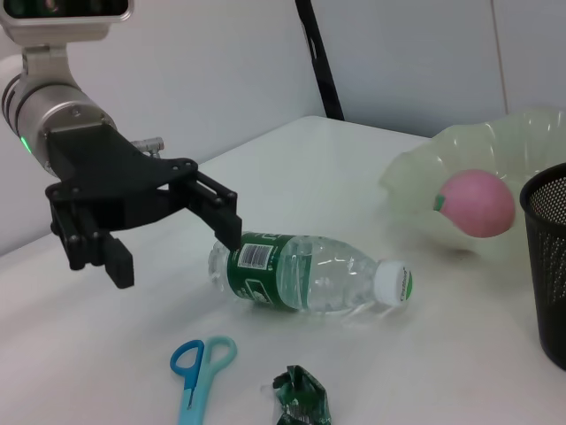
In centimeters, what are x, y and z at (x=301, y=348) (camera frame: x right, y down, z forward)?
(0.9, 10.2, 40.4)

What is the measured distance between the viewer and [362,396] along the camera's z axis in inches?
13.63

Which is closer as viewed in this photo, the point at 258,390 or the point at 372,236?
the point at 258,390

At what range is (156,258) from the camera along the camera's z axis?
61.2 cm

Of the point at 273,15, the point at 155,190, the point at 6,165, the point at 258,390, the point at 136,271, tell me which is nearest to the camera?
the point at 155,190

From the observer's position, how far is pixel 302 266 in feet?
1.35

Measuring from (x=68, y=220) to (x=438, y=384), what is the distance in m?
0.24

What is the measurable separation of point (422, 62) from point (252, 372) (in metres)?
0.46

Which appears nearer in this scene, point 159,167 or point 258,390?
point 159,167

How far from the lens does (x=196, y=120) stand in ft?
2.80

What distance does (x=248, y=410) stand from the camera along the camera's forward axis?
36.5 cm

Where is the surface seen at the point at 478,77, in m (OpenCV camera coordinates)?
(0.212, -0.152, 0.604)

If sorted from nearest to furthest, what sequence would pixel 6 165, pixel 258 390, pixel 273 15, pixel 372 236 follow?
pixel 258 390 < pixel 372 236 < pixel 6 165 < pixel 273 15

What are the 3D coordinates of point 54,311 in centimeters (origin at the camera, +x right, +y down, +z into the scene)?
(-24.8, 10.3, 57.2)

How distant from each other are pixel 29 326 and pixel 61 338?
6.4cm

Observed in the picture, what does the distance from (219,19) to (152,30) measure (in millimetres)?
104

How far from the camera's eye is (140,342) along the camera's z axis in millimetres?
474

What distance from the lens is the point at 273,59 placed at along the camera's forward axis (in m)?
0.88

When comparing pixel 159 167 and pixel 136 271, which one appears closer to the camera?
pixel 159 167

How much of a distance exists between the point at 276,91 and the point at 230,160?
15.0 centimetres

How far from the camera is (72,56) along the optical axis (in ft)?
2.45

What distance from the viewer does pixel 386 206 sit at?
1.839 ft

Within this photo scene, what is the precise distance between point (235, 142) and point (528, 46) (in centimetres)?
49.3
